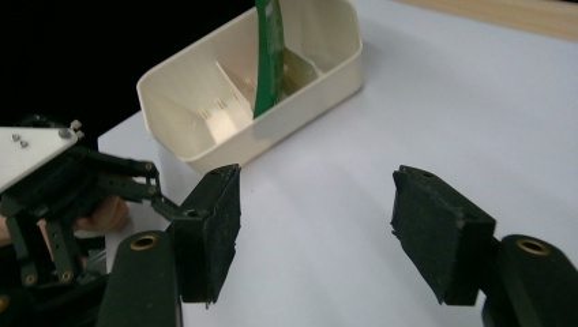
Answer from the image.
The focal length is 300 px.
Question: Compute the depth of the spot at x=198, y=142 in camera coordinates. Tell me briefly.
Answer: In this image, the depth of the spot at x=198, y=142 is roughly 38.0 centimeters.

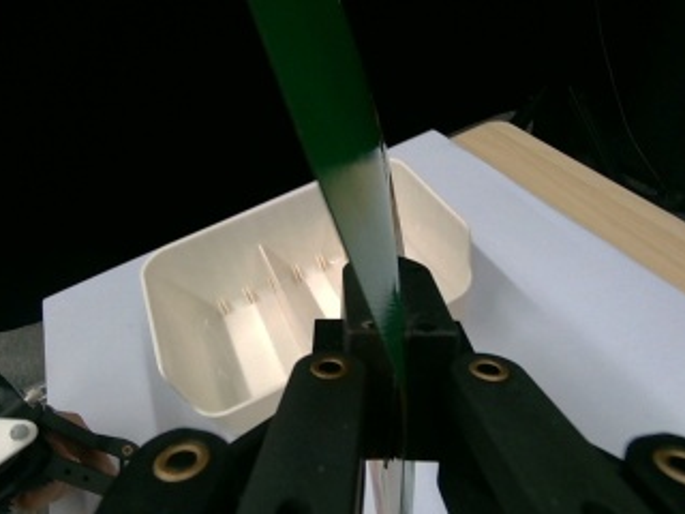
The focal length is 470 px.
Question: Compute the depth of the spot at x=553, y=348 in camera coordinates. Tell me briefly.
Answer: In this image, the depth of the spot at x=553, y=348 is roughly 35.9 centimeters.

